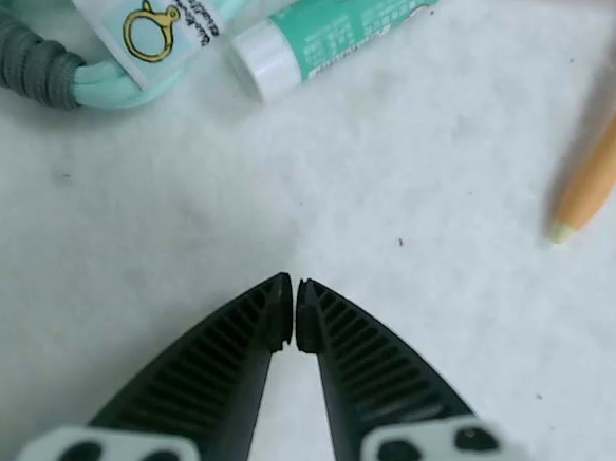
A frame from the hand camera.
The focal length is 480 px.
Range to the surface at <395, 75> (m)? 0.185 metres
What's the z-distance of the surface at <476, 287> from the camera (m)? 0.184 metres
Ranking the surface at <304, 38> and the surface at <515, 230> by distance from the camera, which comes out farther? the surface at <515, 230>
